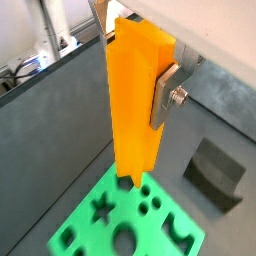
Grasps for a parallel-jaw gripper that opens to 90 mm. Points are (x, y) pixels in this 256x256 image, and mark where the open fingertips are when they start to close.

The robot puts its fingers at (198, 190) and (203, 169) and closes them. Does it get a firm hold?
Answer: Yes

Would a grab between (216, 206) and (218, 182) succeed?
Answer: Yes

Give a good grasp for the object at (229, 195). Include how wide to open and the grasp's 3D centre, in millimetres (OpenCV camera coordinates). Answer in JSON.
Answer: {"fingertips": [[198, 193], [206, 172]], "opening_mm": 53, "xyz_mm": [195, 100, 391]}

